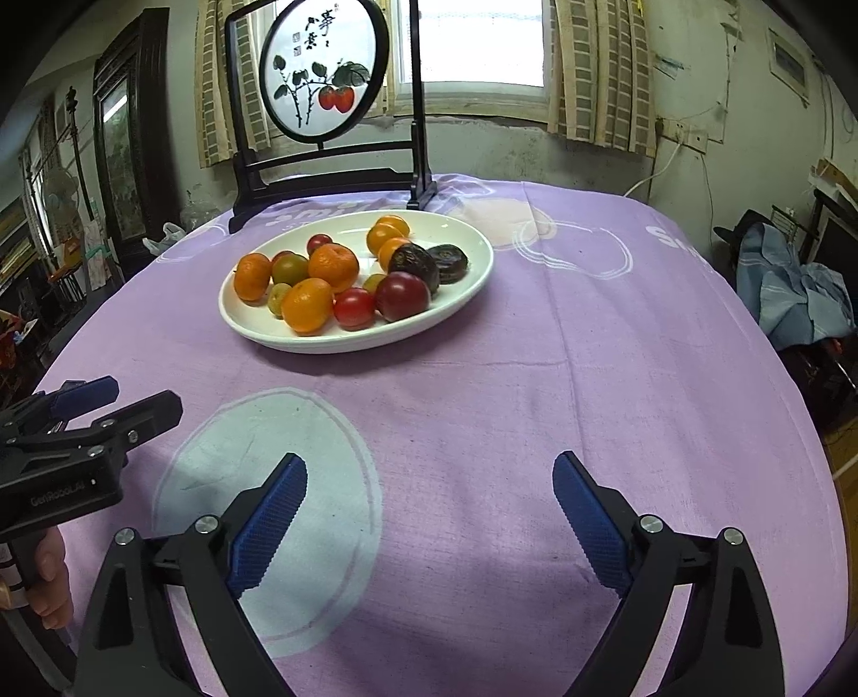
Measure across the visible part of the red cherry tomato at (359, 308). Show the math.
Actual size ≈ 3.0 cm
Opposite edges: (334, 308), (375, 308)
Size in pixels = 375 − 334 = 41 px
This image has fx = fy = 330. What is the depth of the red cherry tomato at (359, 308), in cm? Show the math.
Depth = focal length × actual size / size in pixels = 330 × 3.0 / 41 = 24.1 cm
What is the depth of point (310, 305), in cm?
22.4
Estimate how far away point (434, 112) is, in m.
0.846
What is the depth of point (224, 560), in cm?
5.7
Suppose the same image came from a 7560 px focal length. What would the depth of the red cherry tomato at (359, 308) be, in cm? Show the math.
Depth = focal length × actual size / size in pixels = 7560 × 3.0 / 41 = 553.2 cm
